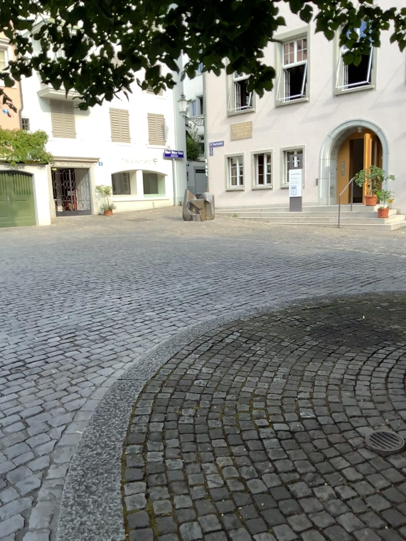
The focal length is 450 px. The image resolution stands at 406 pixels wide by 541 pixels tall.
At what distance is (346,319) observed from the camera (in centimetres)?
471

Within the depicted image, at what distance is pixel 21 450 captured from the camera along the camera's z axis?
262 cm

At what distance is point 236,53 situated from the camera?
147 inches

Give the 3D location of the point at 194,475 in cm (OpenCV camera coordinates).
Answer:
(-5, 102, 220)

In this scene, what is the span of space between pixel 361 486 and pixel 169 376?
1614 millimetres

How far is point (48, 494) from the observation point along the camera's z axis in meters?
2.20

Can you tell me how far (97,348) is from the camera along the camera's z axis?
422cm

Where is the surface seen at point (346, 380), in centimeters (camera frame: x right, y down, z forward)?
(102, 80, 321)

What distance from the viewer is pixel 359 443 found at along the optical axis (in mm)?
2445

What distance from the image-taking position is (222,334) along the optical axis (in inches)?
170

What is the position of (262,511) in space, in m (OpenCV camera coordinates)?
(0.26, 1.06, 1.96)

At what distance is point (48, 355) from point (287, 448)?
2.53 meters

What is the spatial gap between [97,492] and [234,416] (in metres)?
0.98

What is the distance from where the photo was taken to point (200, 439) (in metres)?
2.52

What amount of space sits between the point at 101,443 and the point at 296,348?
2.00 m

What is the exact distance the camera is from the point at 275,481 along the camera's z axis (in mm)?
2152

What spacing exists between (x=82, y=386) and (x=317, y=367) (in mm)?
1808
